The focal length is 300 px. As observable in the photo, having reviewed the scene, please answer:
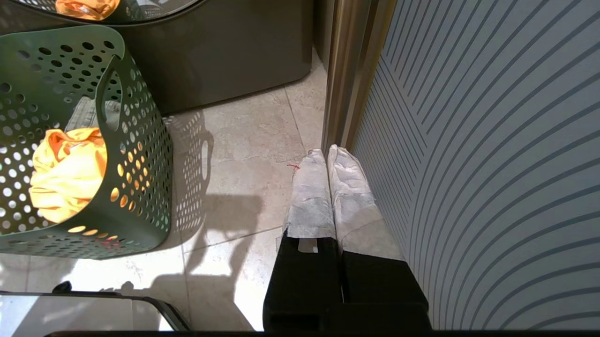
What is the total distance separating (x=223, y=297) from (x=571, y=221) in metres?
0.603

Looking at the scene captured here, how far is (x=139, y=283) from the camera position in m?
0.639

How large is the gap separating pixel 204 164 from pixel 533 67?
2.305 feet

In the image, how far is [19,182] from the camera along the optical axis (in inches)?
22.35

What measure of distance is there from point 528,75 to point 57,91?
803 millimetres

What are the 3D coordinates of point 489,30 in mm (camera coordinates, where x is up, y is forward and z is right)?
(85, 184, 116)

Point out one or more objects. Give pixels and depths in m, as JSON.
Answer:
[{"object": "basket", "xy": [141, 154], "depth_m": 0.550}, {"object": "striped grey panel", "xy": [492, 164], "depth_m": 0.208}]

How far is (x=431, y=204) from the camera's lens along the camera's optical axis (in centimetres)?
30.6

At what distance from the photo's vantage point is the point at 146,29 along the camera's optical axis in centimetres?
58.1

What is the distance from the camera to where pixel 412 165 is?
1.063 ft

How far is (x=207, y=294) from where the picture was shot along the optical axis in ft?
2.060

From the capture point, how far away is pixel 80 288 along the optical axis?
636 mm

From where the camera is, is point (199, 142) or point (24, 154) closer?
point (24, 154)

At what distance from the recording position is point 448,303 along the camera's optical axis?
313 mm

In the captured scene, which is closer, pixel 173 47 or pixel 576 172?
pixel 576 172

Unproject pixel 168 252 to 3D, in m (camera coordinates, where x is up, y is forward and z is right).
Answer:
(-0.186, 0.666, -0.288)

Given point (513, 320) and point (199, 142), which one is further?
point (199, 142)

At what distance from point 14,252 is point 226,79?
52.4 centimetres
